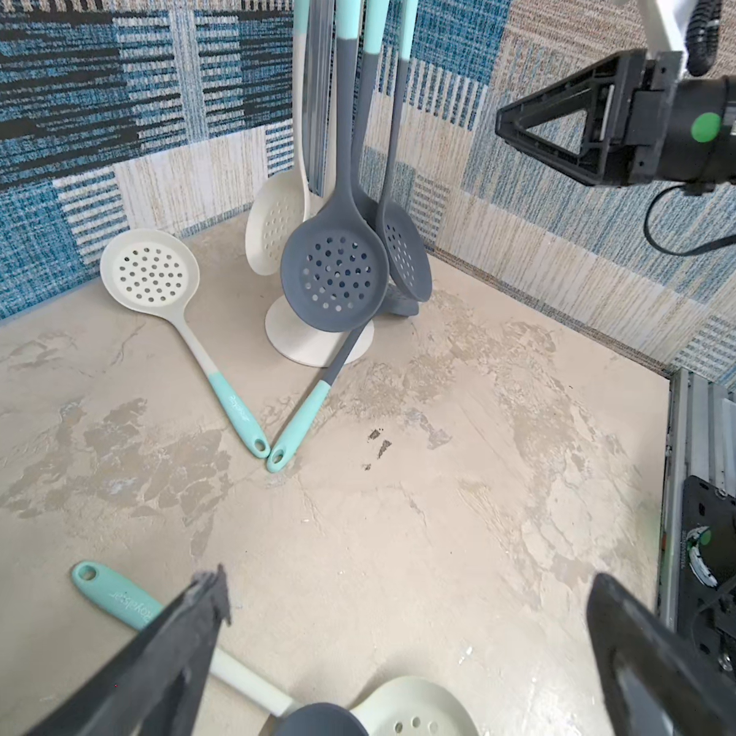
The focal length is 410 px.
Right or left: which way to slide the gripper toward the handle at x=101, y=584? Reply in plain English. Left, that's it.
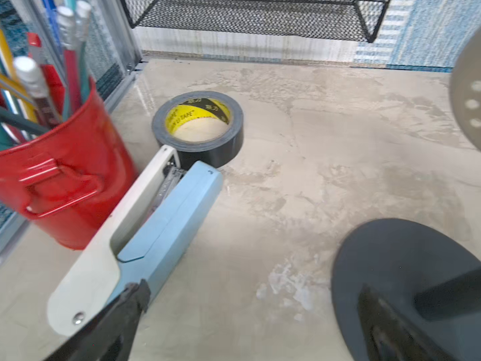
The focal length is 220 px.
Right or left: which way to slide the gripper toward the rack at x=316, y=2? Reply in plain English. Right, that's it.
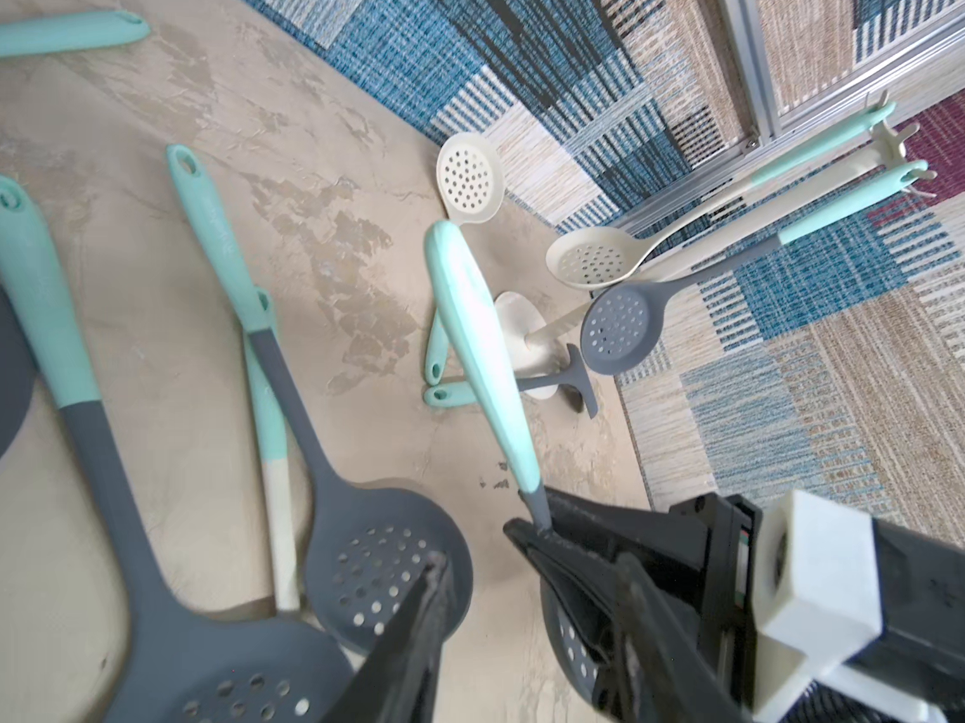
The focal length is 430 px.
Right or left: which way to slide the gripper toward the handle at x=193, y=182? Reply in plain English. Left, that's it.
